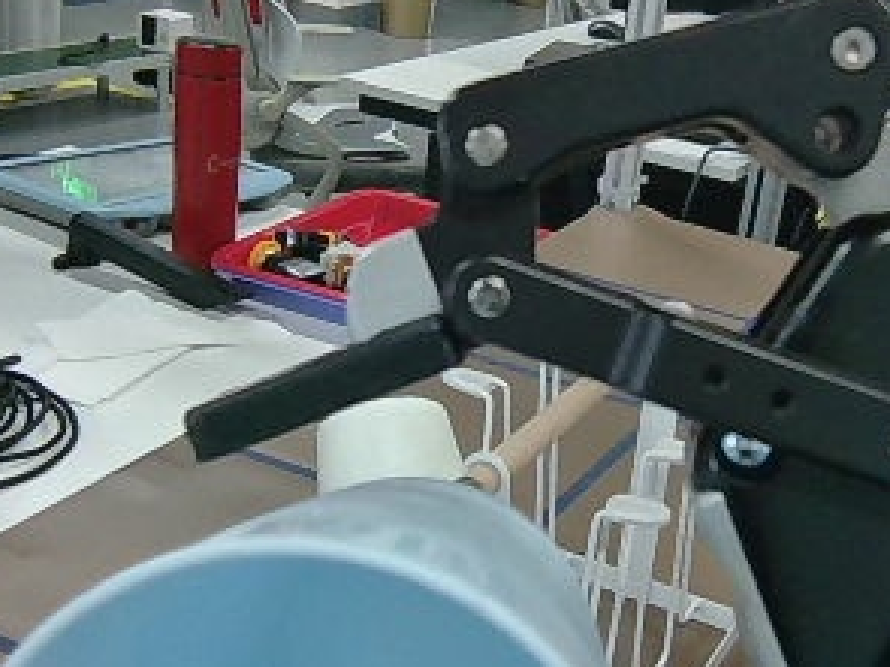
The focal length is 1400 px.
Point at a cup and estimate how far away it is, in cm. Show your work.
Location: (375, 439)
Edge pixels: (316, 449), (454, 435)
Apparent span = sqrt((454 - 316)^2 + (449 - 435)^2) = 139 px
Actual span ≈ 6.0 cm
Distance = focal length * actual span / apparent span = 1400 * 6.0 / 139 = 60.4 cm
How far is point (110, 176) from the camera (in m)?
1.513
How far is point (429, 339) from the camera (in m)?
0.181
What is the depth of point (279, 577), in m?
0.213
